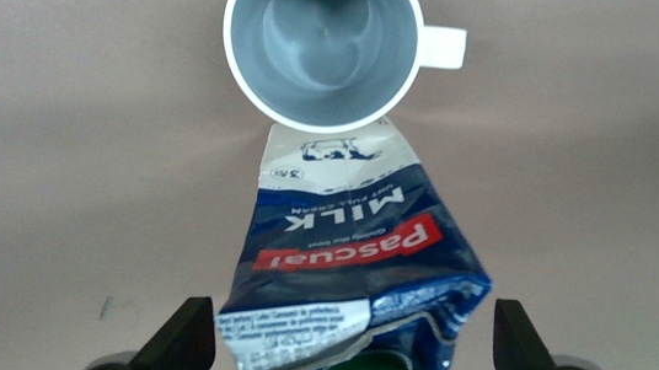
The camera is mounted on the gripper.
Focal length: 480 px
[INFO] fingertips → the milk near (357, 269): 3.8 centimetres
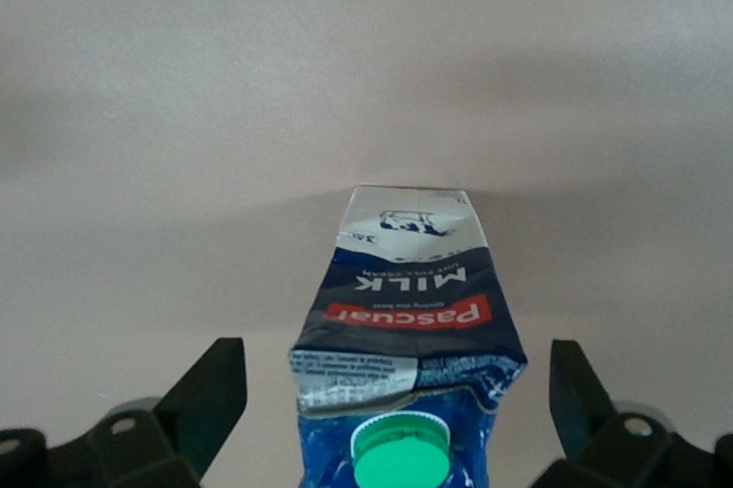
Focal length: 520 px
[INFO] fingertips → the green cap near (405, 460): 2.5 centimetres
